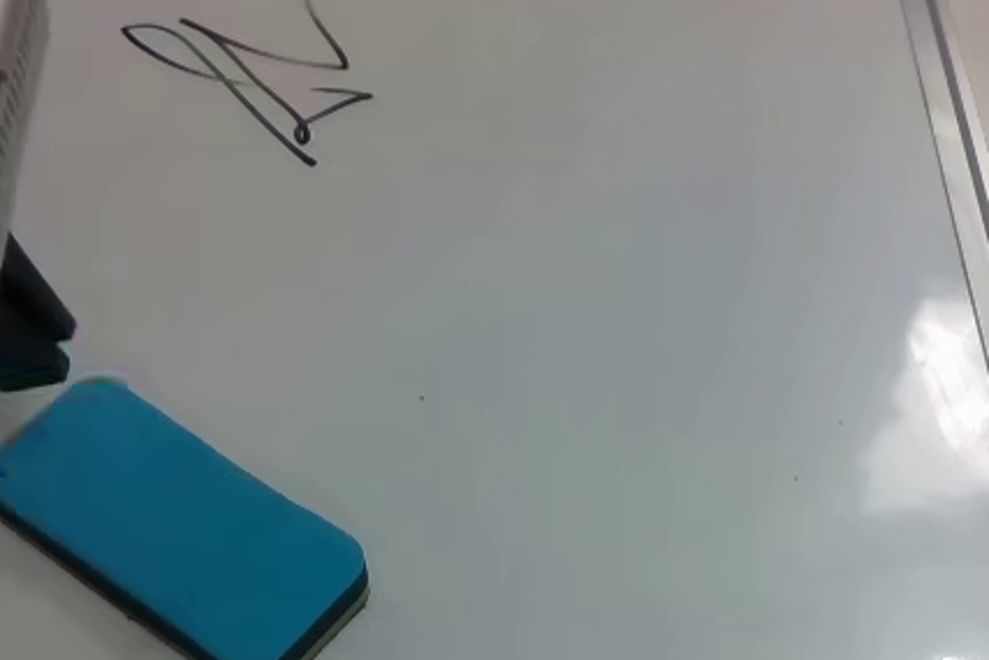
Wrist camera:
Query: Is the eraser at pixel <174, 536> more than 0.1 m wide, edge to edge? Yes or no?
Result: no
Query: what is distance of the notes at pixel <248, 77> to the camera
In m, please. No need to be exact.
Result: approximately 0.53 m
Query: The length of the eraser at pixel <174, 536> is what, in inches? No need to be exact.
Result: approximately 4 in
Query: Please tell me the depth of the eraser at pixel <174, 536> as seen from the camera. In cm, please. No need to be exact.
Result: approximately 39 cm
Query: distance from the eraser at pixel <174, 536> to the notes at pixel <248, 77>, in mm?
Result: approximately 223 mm
